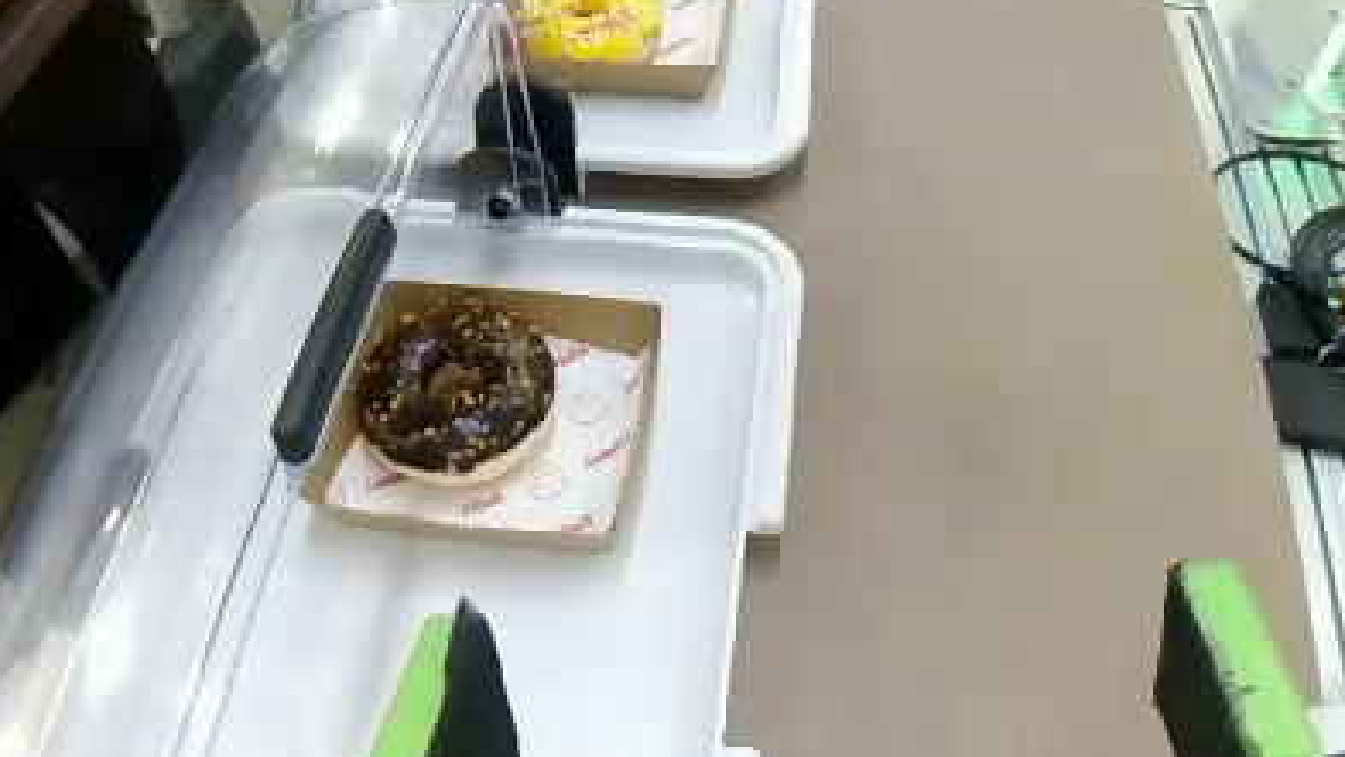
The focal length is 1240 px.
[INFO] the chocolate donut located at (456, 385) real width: 9.2 centimetres
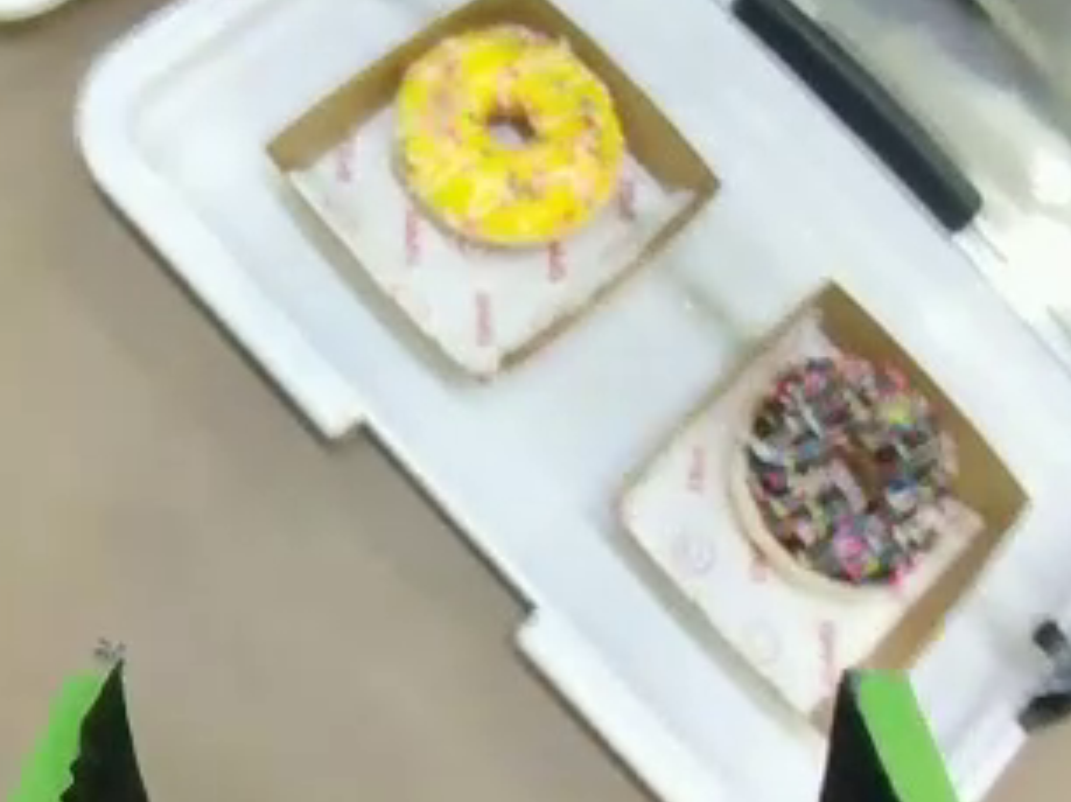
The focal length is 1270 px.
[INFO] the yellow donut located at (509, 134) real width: 9.3 centimetres
